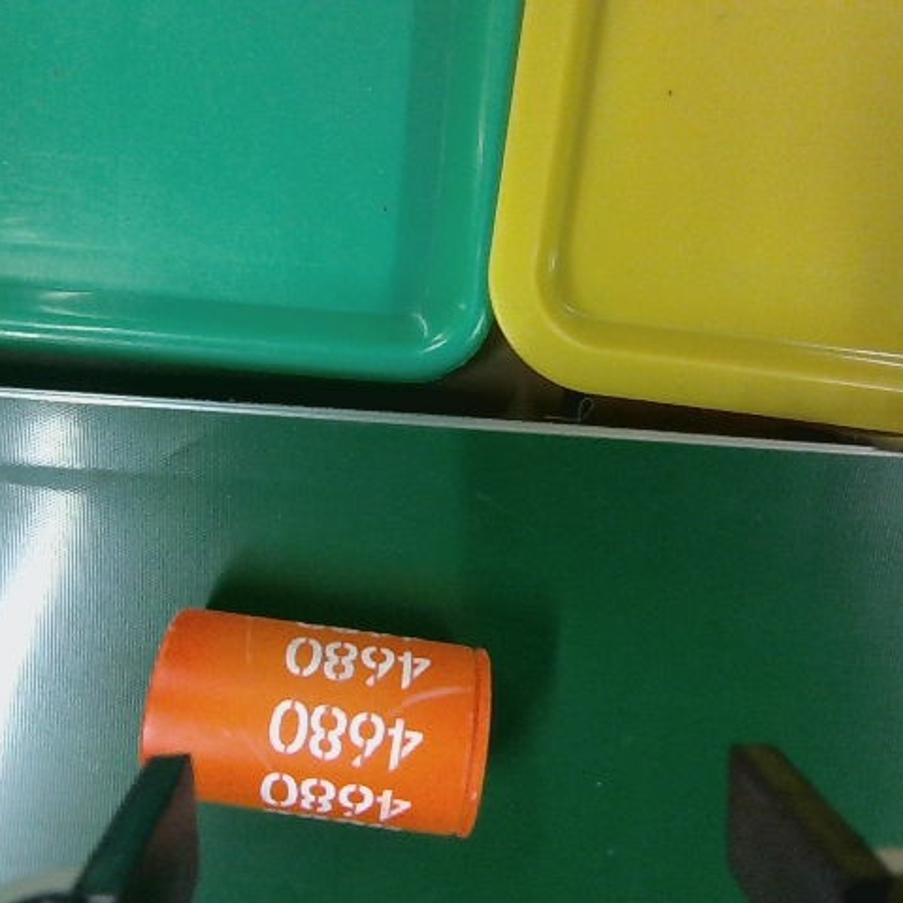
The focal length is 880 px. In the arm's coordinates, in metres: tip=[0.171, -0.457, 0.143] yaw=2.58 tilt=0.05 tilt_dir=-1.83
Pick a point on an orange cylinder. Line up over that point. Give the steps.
Orange cylinder: pixel (308, 721)
Going straight down, the gripper lands at: (444, 685)
Offset right in the image ≈ -0.032 m
Offset up in the image ≈ -0.006 m
Image right, in the arm's axes = (cos(yaw), sin(yaw)) = (cos(2.58), sin(2.58)) = (-0.846, 0.533)
Image up, in the arm's axes = (-sin(yaw), cos(yaw)) = (-0.533, -0.846)
Move = offset right × image right + offset up × image up = -0.032 × (-0.846, 0.533) + (-0.006) × (-0.533, -0.846) = (0.030, -0.012) m
Goal = tip + move = (0.171, -0.457) + (0.030, -0.012) = (0.201, -0.469) m
Distance to move = √(0.030² + (-0.012)²) = 0.032 m
Lined up to begin with (within 0.02 m)? 0.032 ≥ 0.02, so no
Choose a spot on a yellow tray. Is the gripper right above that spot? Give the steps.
Yellow tray: pixel (745, 215)
Going straight down, the gripper lands at: (444, 685)
Offset right in the image ≈ 0.105 m
Offset up in the image ≈ 0.124 m
Image right, in the arm's axes = (cos(yaw), sin(yaw)) = (cos(2.58), sin(2.58)) = (-0.846, 0.533)
Image up, in the arm's axes = (-sin(yaw), cos(yaw)) = (-0.533, -0.846)
Move = offset right × image right + offset up × image up = 0.105 × (-0.846, 0.533) + 0.124 × (-0.533, -0.846) = (-0.155, -0.049) m
Goal = tip + move = (0.171, -0.457) + (-0.155, -0.049) = (0.016, -0.506) m
Distance to move = √((-0.155)² + (-0.049)²) = 0.163 m
Lined up (within 0.02 m)? 0.163 ≥ 0.02, so no
